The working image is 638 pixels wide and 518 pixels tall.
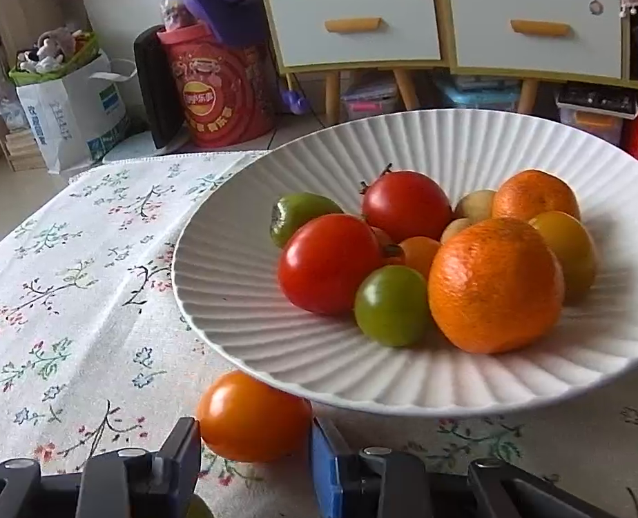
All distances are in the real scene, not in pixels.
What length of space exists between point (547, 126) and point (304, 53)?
0.96 metres

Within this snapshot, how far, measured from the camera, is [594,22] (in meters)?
0.85

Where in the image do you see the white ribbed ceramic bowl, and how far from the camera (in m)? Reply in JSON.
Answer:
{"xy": [624, 354], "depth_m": 0.122}

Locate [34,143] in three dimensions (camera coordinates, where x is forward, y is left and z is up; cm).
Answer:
(153.4, 95.1, 42.1)

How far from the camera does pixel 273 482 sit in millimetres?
156

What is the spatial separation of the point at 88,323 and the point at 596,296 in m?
0.23

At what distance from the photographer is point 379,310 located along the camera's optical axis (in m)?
0.16

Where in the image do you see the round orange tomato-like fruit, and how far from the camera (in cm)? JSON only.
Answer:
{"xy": [255, 416], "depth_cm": 13.3}

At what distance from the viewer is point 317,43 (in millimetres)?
1083

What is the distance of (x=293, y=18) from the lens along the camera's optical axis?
1.06m

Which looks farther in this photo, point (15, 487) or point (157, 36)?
point (157, 36)

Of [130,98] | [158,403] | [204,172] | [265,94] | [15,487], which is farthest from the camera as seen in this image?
[130,98]

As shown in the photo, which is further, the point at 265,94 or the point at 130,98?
the point at 130,98

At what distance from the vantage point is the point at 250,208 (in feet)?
0.80

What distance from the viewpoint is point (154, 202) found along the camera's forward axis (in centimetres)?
35.2

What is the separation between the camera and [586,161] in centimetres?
22.5

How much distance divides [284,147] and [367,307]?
0.460 feet

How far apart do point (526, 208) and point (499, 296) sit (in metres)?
0.07

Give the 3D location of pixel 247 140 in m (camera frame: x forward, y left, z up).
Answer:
(1.349, 0.186, 0.321)
